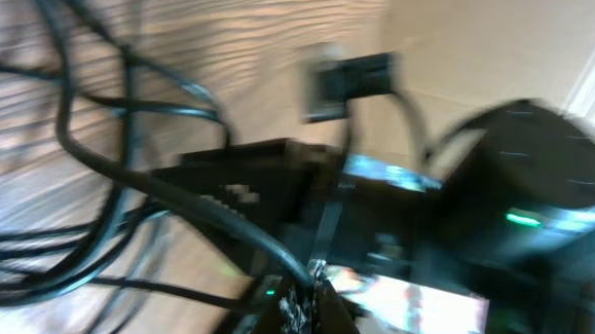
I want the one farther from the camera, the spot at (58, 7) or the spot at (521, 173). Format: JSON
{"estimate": "spot at (58, 7)"}
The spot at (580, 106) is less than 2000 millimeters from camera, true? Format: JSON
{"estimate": true}
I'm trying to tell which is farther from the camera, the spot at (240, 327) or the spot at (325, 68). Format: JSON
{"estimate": "spot at (240, 327)"}
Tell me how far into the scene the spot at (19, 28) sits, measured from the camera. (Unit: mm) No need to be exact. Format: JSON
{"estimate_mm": 147}
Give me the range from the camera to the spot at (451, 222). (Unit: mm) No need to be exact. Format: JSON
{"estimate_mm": 161}
